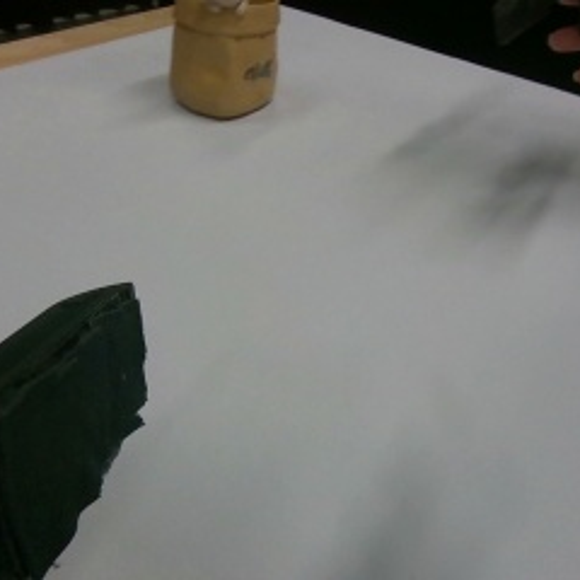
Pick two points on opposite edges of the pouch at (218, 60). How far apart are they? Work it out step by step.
Physical size ≈ 7.6 cm
Edge pixels: (172, 60), (276, 60)
Size in pixels = 276 - 172 = 104 px
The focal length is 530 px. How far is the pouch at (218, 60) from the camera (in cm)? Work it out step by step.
Depth = focal length * physical size / size in pixels = 530 * 7.6 / 104 = 38.7 cm
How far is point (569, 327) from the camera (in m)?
0.274
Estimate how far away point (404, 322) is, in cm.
26.0
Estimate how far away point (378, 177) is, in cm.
36.4
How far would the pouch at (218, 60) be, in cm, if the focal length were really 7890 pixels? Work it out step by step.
Depth = focal length * physical size / size in pixels = 7890 * 7.6 / 104 = 576.6 cm
